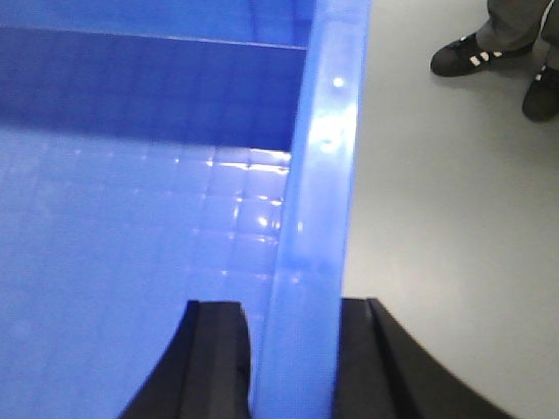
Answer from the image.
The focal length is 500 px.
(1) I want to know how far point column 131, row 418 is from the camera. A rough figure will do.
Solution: Roughly 76 millimetres
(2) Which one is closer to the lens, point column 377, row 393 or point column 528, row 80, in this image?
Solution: Point column 377, row 393
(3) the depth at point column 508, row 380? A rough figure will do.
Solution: Roughly 1089 millimetres
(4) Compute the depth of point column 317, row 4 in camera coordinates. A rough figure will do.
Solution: Roughly 199 millimetres
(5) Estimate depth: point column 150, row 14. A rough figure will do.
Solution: Roughly 307 millimetres
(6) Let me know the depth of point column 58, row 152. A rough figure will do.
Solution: Roughly 309 millimetres
